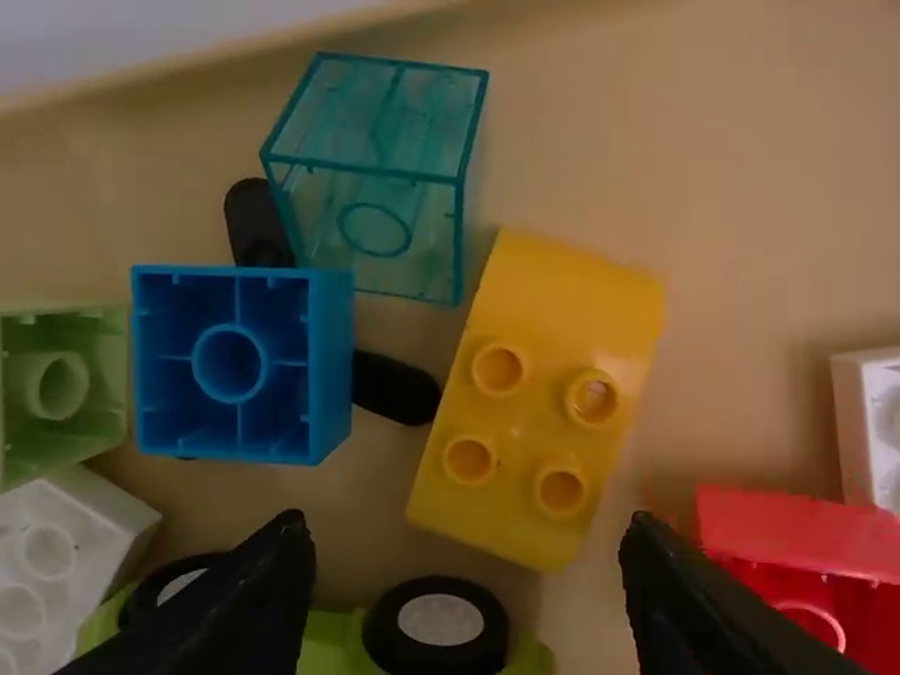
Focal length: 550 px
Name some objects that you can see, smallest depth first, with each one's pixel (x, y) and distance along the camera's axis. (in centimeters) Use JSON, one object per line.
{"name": "red toy block", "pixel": [833, 568], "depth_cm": 8.4}
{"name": "blue toy block", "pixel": [366, 163], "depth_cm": 8.6}
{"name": "yellow toy block", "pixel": [549, 373], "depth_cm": 9.3}
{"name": "blue toy block", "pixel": [248, 364], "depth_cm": 9.6}
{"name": "green toy car", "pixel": [436, 625], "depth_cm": 10.4}
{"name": "transparent teal block", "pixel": [63, 369], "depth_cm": 10.8}
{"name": "black plastic part", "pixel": [144, 601], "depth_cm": 10.8}
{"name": "black plastic part", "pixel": [401, 393], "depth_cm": 11.0}
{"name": "white toy block", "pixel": [71, 537], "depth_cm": 11.4}

